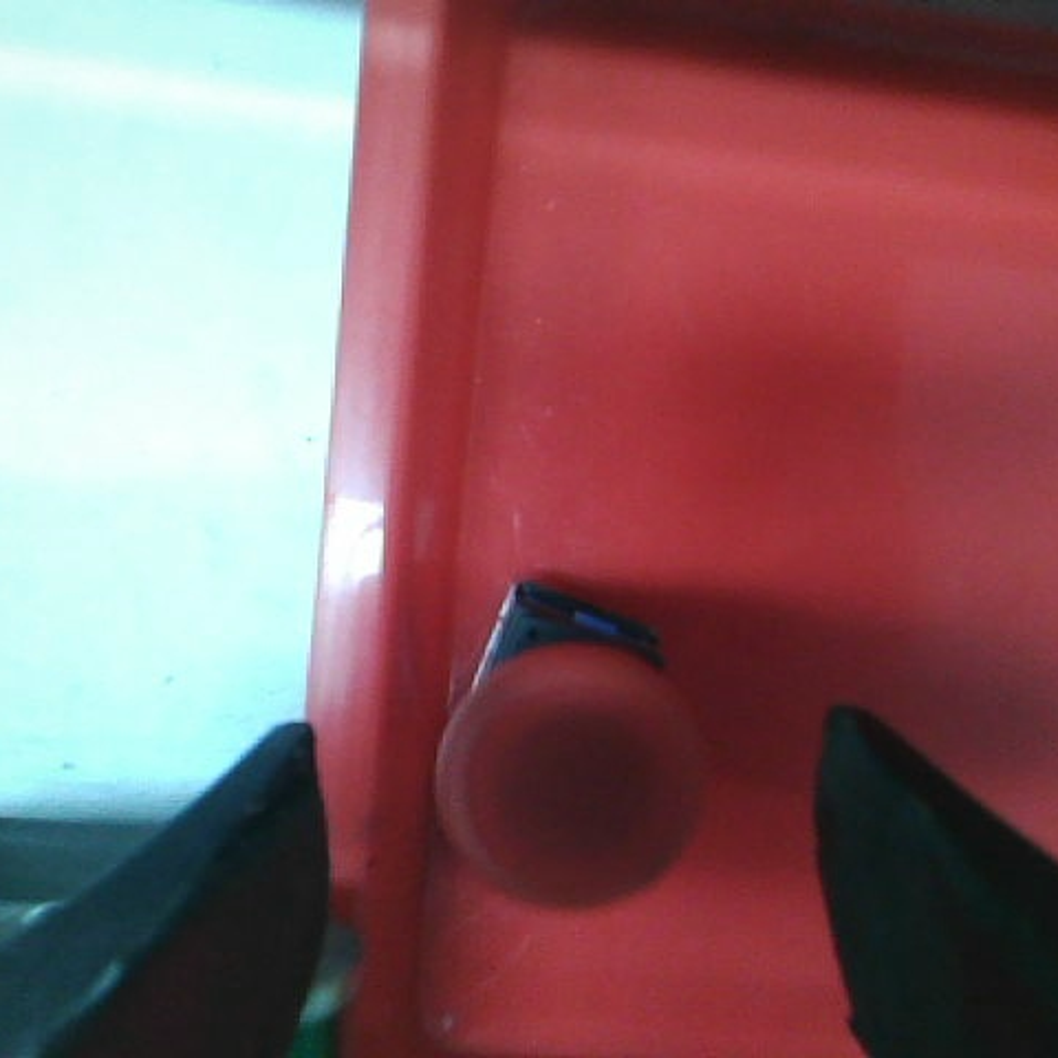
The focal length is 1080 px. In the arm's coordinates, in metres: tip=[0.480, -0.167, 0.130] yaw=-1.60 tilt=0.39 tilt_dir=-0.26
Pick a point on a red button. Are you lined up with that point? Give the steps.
Red button: pixel (571, 790)
Going straight down, the gripper lands at: (575, 750)
Gap right in the picture ≈ -0.001 m
Gap up in the picture ≈ -0.005 m
Picture right, in the arm's axes = (cos(yaw), sin(yaw)) = (cos(-1.60), sin(-1.60)) = (-0.029, -1.000)
Picture up, in the arm's axes = (-sin(yaw), cos(yaw)) = (1.000, -0.029)
Move = gap right × picture right + gap up × picture up = -0.001 × (-0.029, -1.000) + (-0.005) × (1.000, -0.029) = (-0.005, 0.001) m
Target = tip + move = (0.480, -0.167) + (-0.005, 0.001) = (0.475, -0.166) m
Distance to move = √((-0.005)² + 0.001²) = 0.005 m
Lined up (within 0.02 m)? 0.005 < 0.02, so yes
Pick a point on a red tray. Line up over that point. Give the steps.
Red tray: pixel (929, 397)
Going straight down, the gripper lands at: (575, 750)
Gap right in the picture ≈ 0.079 m
Gap up in the picture ≈ 0.054 m
Picture right, in the arm's axes = (cos(yaw), sin(yaw)) = (cos(-1.60), sin(-1.60)) = (-0.029, -1.000)
Picture up, in the arm's axes = (-sin(yaw), cos(yaw)) = (1.000, -0.029)
Move = gap right × picture right + gap up × picture up = 0.079 × (-0.029, -1.000) + 0.054 × (1.000, -0.029) = (0.052, -0.081) m
Target = tip + move = (0.480, -0.167) + (0.052, -0.081) = (0.532, -0.248) m
Distance to move = √(0.052² + (-0.081)²) = 0.096 m
Lined up to begin with (within 0.02 m)? 0.096 ≥ 0.02, so no
